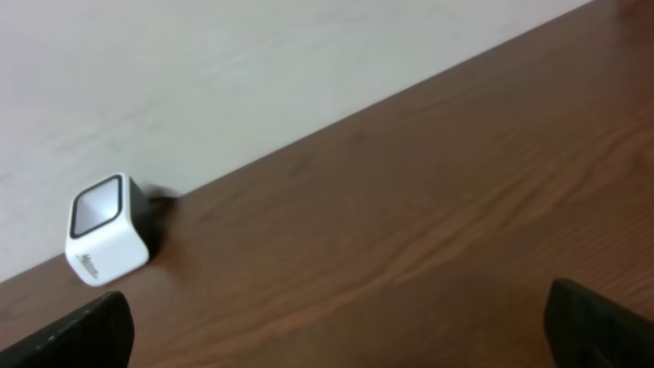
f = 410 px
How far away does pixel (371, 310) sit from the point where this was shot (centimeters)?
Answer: 31.3 centimeters
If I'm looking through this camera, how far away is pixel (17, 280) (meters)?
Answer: 0.631 meters
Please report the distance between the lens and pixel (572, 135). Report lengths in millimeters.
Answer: 380 millimeters
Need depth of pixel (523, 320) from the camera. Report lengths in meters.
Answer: 0.258 meters
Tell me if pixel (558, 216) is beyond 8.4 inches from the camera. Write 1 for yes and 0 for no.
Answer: 1
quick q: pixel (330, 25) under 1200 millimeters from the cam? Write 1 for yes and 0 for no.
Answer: 1
